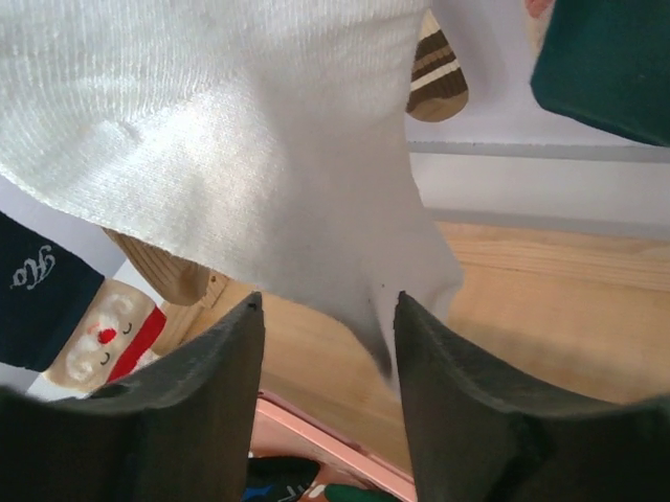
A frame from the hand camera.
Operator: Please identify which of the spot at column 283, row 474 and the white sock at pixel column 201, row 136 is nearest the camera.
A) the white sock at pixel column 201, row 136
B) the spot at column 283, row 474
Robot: A
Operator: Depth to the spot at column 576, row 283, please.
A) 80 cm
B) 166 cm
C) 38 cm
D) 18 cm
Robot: C
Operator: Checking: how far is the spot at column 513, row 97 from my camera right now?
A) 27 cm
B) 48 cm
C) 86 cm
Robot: B
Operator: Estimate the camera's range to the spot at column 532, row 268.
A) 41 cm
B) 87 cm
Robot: A
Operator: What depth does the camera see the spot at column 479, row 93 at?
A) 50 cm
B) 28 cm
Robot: A
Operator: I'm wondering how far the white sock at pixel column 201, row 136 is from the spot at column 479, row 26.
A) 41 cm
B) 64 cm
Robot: A
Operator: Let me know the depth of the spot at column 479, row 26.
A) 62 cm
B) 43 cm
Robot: B
